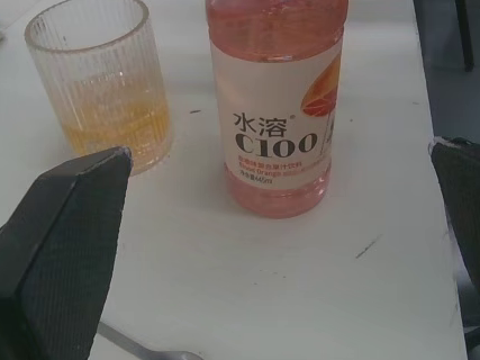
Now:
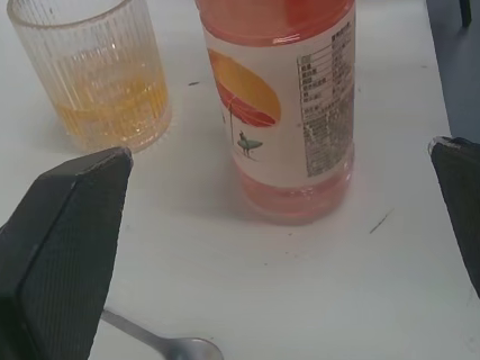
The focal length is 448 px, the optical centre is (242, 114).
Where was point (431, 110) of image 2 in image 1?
[420, 143]
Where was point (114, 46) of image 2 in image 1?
[121, 73]
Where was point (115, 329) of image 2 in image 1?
[107, 341]
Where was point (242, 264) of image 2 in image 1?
[232, 283]
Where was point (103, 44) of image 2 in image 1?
[111, 70]
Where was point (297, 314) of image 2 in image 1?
[283, 332]
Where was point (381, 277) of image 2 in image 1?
[366, 299]
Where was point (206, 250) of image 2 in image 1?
[198, 268]
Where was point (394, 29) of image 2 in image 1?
[387, 67]
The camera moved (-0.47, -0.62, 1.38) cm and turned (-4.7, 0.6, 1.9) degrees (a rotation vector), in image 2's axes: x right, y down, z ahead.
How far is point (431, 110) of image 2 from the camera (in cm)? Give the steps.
In image 1: (420, 143)
Lens distortion: small
Without the rotation = (420, 143) rotated by (4.7, -0.6, -1.9) degrees = (415, 100)
Disparity in x = 415 - 431 = -16 px
Pixels from centre = 415 - 242 = 173 px
Depth = (focal length · move right - pixels from centre · move ahead) / disparity = (448 · (-0.47) - 173 · 1.38) / (-16) = (-210.56 - 238.74) / (-16) = -449.3 / (-16) = 28.1 cm
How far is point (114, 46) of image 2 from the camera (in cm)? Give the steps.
In image 1: (121, 73)
Lens distortion: small
Without the rotation = (121, 73) rotated by (4.7, -0.6, -1.9) degrees = (113, 40)
Disparity in y = 40 - 46 = -6 px, too small to triangulate
Depth ≈ 22.1 cm
